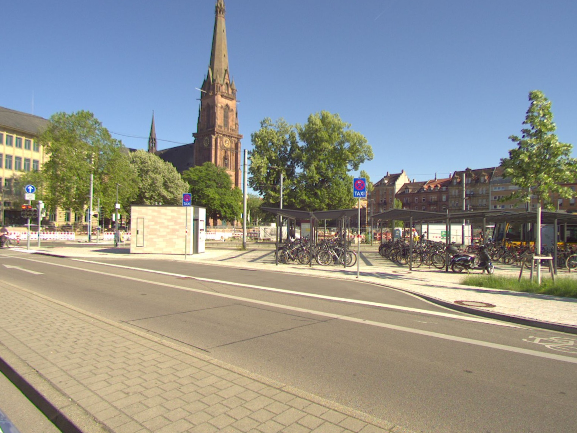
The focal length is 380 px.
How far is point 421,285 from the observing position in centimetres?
1110

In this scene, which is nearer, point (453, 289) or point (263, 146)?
point (453, 289)

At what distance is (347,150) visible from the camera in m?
64.0

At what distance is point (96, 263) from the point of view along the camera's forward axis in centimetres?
1775

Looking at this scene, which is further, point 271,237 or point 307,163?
point 307,163

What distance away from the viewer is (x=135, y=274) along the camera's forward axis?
1324 cm

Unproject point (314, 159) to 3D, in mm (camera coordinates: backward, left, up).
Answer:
(-59301, -4013, 8662)

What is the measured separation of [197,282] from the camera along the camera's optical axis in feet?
37.4

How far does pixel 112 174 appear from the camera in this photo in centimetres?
6381

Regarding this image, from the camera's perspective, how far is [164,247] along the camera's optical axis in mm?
22082

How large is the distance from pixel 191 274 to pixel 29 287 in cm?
504

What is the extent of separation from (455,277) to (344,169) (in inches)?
1771

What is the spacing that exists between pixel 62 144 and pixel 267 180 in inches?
1308

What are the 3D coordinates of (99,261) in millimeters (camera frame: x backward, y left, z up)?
(-18349, 9209, -2139)

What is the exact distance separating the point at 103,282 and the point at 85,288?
1237mm

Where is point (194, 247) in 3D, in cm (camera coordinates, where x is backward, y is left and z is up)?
(-2332, 582, -185)

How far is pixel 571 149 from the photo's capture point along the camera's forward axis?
10823mm

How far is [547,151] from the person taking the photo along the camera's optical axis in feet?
38.4

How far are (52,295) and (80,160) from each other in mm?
59976

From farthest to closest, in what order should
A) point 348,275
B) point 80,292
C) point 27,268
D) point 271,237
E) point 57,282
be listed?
point 271,237, point 27,268, point 348,275, point 57,282, point 80,292

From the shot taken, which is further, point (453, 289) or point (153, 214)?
point (153, 214)

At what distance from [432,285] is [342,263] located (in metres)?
5.80

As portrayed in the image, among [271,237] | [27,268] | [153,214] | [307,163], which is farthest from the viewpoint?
[307,163]
